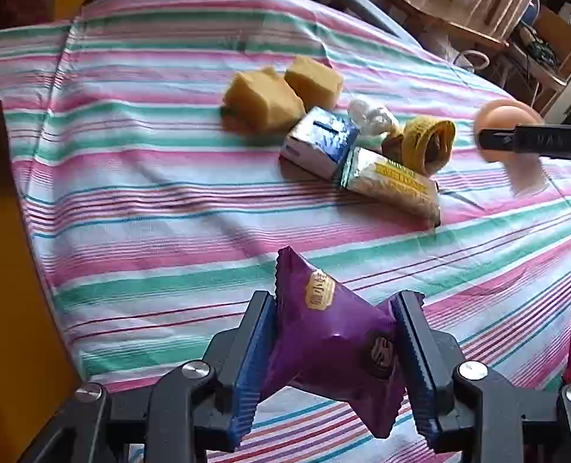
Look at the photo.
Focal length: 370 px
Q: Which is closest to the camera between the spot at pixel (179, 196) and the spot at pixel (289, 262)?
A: The spot at pixel (289, 262).
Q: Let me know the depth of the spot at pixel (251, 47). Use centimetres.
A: 42.9cm.
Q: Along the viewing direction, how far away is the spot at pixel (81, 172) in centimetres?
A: 25.2cm.
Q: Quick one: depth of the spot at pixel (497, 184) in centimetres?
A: 41.7cm.
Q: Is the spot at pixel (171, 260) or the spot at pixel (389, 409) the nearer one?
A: The spot at pixel (389, 409).
